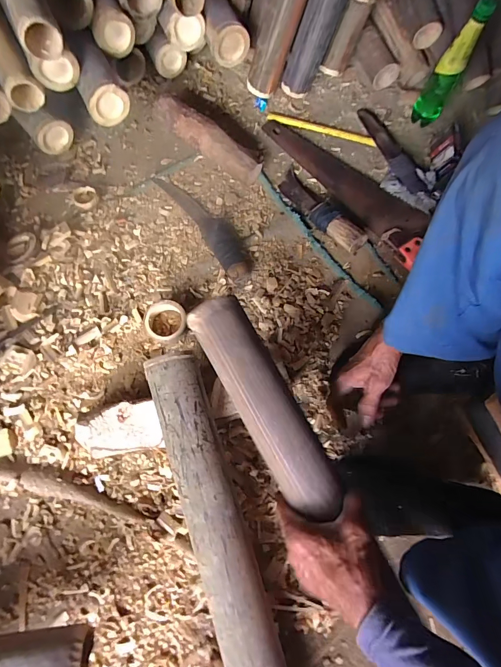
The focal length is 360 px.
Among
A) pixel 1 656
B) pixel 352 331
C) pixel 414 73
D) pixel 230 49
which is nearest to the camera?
pixel 1 656

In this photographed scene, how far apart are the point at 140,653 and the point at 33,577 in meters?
0.186

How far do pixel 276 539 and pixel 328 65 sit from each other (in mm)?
958

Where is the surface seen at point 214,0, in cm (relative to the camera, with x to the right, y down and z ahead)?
(-6.8, -63.8, 69.6)

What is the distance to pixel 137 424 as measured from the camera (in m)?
0.544

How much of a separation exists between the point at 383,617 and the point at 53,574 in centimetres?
45.8

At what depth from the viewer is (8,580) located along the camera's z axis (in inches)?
20.39

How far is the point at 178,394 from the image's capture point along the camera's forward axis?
49.1cm

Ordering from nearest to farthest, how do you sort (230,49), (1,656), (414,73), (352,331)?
(1,656) < (352,331) < (230,49) < (414,73)

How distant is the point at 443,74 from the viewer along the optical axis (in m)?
0.700

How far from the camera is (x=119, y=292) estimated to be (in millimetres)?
663

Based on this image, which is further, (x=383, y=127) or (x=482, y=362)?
(x=383, y=127)

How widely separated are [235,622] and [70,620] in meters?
0.246

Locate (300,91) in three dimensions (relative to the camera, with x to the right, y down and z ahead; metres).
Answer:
(0.109, -0.533, 0.799)

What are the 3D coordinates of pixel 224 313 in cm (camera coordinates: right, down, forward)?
(-3.4, -2.6, 46.1)

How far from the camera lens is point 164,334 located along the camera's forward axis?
64.0cm

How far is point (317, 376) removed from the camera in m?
0.627

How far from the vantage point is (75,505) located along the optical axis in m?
0.551

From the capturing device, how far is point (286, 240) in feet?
2.312

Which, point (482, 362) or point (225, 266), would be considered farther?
point (225, 266)

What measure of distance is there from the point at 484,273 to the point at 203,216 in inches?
21.17

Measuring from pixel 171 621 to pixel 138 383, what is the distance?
0.346 meters

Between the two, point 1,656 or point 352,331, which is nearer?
point 1,656
